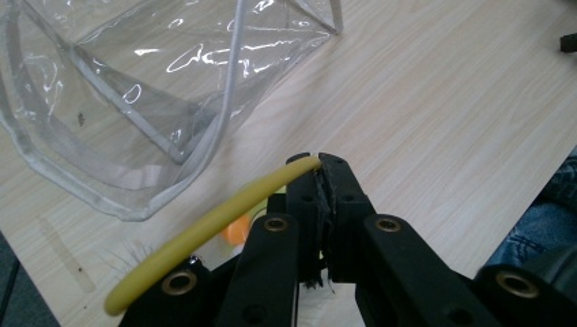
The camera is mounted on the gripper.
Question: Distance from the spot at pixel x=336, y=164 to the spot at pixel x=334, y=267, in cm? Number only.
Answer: 4.4

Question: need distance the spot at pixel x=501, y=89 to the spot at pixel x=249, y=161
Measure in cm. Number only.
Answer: 30.7

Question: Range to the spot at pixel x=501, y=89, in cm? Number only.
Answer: 34.5

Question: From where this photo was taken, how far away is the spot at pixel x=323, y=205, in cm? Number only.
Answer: 9.0

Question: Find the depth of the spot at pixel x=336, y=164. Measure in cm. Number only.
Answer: 11.5

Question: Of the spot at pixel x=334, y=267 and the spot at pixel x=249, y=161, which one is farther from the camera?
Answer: spot at pixel x=249, y=161

